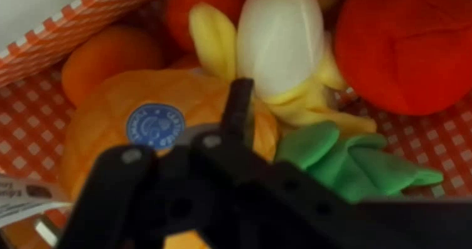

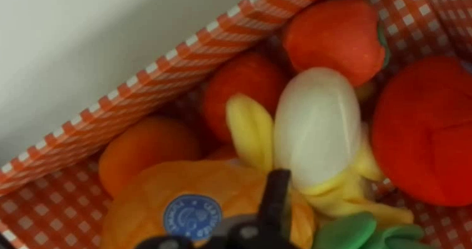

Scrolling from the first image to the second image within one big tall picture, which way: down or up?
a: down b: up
b: up

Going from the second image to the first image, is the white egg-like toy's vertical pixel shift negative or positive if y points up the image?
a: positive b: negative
a: positive

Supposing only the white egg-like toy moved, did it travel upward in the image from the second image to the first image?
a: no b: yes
b: yes

